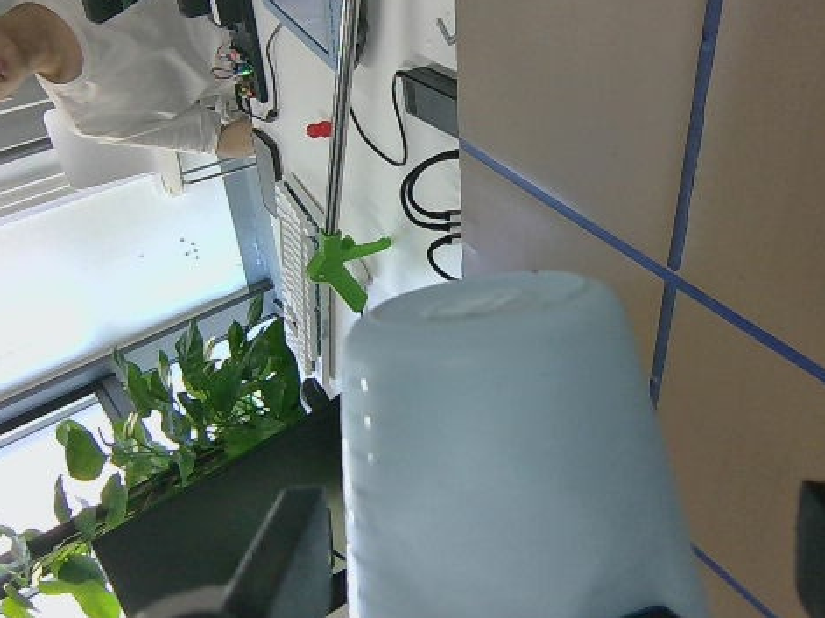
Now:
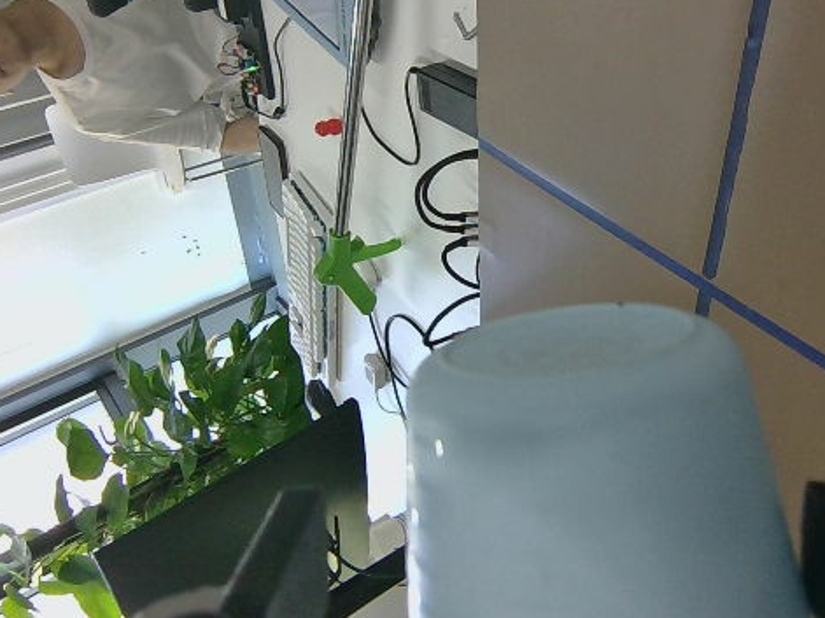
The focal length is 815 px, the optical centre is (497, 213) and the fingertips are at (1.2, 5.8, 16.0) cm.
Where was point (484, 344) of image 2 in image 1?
[409, 304]
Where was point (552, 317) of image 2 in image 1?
[473, 290]
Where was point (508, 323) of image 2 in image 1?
[435, 295]
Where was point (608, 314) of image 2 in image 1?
[521, 279]
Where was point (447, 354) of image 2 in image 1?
[376, 312]
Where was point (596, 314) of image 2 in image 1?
[510, 279]
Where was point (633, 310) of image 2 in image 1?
[543, 276]
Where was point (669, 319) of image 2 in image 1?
[567, 280]
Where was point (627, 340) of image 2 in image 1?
[526, 296]
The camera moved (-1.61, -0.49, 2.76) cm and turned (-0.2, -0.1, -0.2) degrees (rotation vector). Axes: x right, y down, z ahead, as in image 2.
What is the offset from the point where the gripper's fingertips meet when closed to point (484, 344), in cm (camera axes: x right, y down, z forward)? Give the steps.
Same point in image 1: (409, 304)
Lens distortion: small
Corrected for the turn = (409, 304) rotated by (0.2, 0.1, 0.2) degrees = (410, 301)
Disparity in x = 410 - 484 = -74 px
Pixels from centre = 410 - 497 = -87 px
Depth = (focal length * move right - pixels from centre * move ahead) / disparity = (815 * (-1.61) - (-87) * 2.76) / (-74) = (-1312.15 - (-240.12)) / (-74) = -1072.03 / (-74) = 14.5 cm
Right of the camera = (x - centre x) * depth / focal length = (484 - 497) * 14.5 / 815 = -0.2 cm
Down from the camera = (y - centre y) * depth / focal length = (344 - 213) * 14.5 / 815 = 2.3 cm
From the fingertips = (right, down, depth) - fingertips = (-0.2, 2.3, 14.5) - (1.2, 5.8, 16.0) = (-1.4, -3.5, -1.5) cm
Would the fingertips close on that exact spot? no
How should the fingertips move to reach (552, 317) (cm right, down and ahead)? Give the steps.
Same point in image 1: (473, 290)
Lens distortion: small
Corrected for the turn = (473, 290) rotated by (0.2, 0.1, 0.2) degrees = (474, 287)
Disparity in x = 474 - 552 = -78 px
Pixels from centre = 474 - 497 = -23 px
Depth = (focal length * move right - pixels from centre * move ahead) / disparity = (815 * (-1.61) - (-23) * 2.76) / (-78) = (-1312.15 - (-63.48)) / (-78) = -1248.67 / (-78) = 16.0 cm
Right of the camera = (x - centre x) * depth / focal length = (552 - 497) * 16.0 / 815 = 1.1 cm
Down from the camera = (y - centre y) * depth / focal length = (317 - 213) * 16.0 / 815 = 2.0 cm
From the fingertips = (right, down, depth) - fingertips = (1.1, 2.0, 16.0) - (1.2, 5.8, 16.0) = (-0.1, -3.8, 0.0) cm
Would the fingertips close on that exact spot? no
